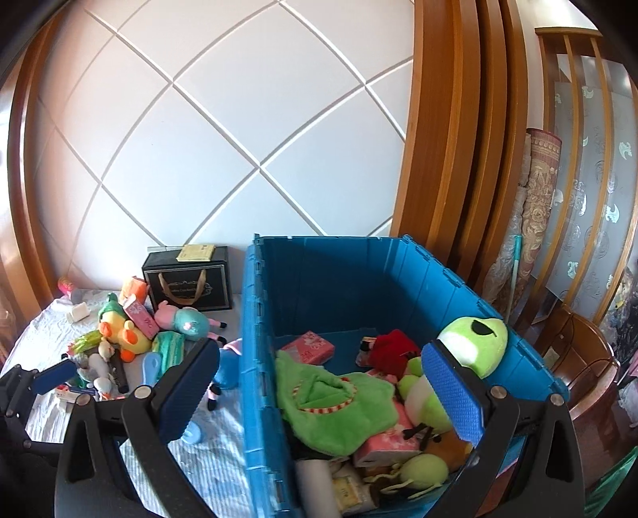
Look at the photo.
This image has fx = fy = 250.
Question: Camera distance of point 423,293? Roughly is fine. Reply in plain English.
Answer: Relative to the camera, point 423,293 sits at a depth of 54 cm.

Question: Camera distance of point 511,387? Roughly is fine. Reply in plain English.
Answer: Relative to the camera, point 511,387 sits at a depth of 27 cm.

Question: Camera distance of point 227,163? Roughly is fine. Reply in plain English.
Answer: Relative to the camera, point 227,163 sits at a depth of 65 cm.

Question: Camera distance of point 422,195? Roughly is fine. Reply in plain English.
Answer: Relative to the camera, point 422,195 sits at a depth of 68 cm.

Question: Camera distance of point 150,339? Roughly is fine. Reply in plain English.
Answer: Relative to the camera, point 150,339 sits at a depth of 55 cm.

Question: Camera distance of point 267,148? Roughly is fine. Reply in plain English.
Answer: Relative to the camera, point 267,148 sits at a depth of 65 cm.

